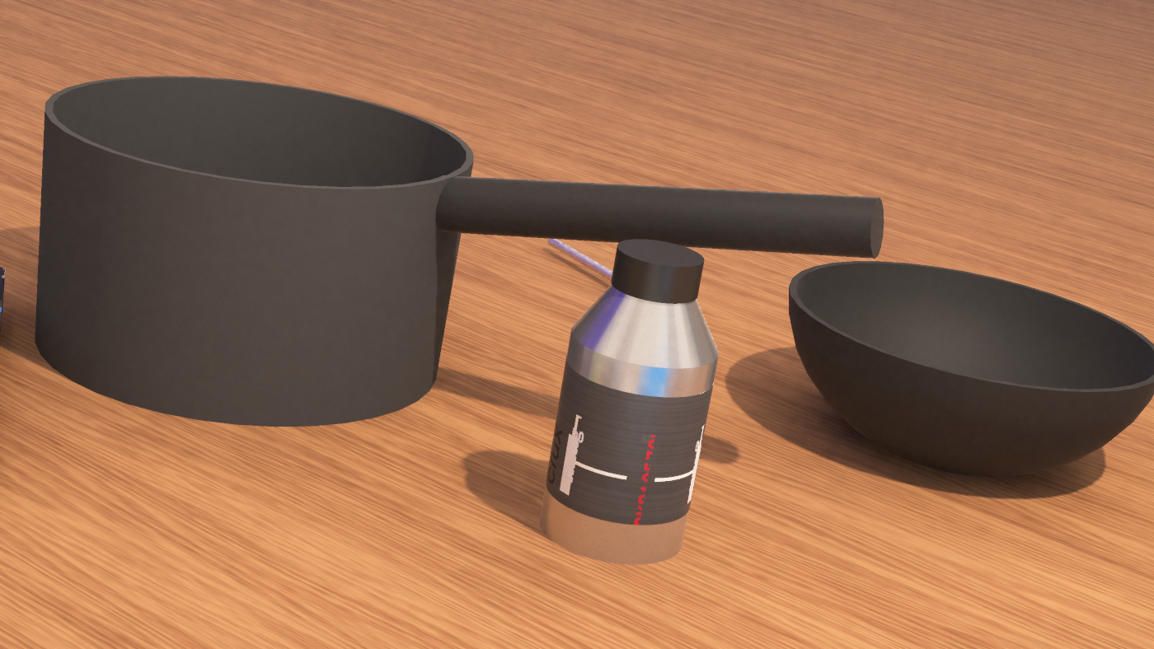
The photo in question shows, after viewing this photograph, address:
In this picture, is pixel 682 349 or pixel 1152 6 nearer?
pixel 682 349

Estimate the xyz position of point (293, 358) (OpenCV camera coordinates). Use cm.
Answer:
(-10.6, 1.3, 71.9)

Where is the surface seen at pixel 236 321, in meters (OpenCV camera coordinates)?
(-0.126, -0.001, 0.708)

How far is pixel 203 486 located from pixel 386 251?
0.382ft

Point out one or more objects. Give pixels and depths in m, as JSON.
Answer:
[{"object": "pot", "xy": [310, 260], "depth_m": 0.706}, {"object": "bottle", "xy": [632, 411], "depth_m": 0.642}]

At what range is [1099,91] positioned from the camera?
181.9cm

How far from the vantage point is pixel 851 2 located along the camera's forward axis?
2146 millimetres

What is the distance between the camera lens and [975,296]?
88.1 cm

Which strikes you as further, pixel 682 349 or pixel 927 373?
pixel 927 373

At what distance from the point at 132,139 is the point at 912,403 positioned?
0.35 m

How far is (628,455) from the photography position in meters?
0.65

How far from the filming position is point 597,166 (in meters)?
1.21

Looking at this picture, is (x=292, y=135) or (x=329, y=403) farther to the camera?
(x=292, y=135)

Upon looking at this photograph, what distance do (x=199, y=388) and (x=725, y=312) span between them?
1.060 ft

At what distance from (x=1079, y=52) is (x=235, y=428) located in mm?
1524

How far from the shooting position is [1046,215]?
1277 mm

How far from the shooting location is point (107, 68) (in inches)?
49.32

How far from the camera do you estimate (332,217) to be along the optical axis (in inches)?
27.69
